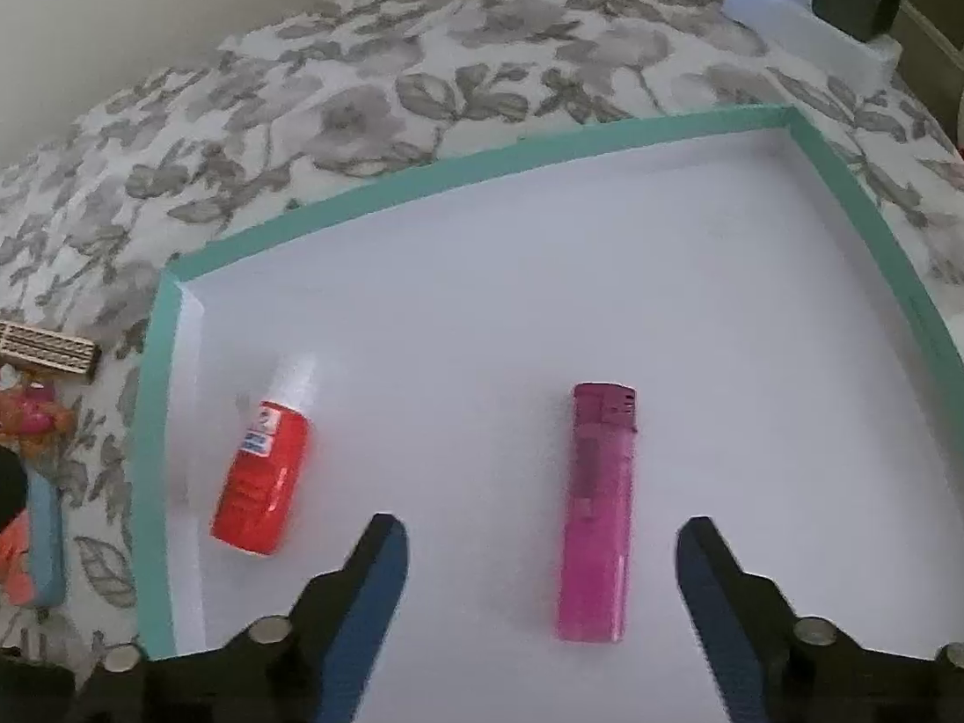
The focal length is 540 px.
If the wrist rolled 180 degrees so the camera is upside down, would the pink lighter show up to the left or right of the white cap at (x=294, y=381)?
left
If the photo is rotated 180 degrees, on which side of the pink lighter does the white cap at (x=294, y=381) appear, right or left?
right
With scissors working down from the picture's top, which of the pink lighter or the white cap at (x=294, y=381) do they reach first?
the white cap
